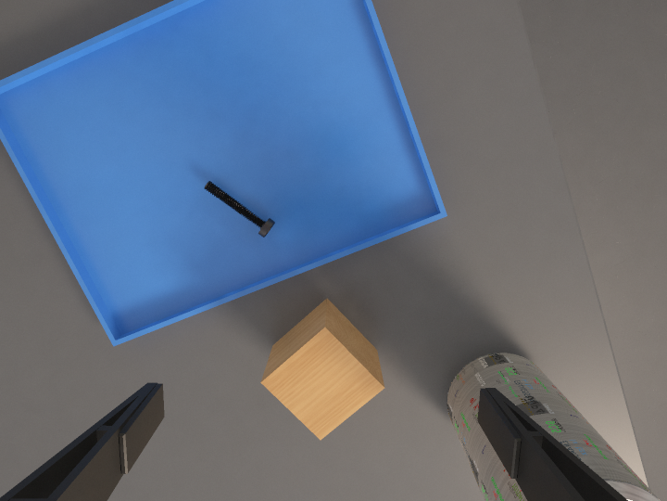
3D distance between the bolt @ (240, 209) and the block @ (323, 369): 0.102 metres.
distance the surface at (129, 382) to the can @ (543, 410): 0.249 metres.
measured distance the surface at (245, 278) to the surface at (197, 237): 0.037 metres.
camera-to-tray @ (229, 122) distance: 0.261 metres.
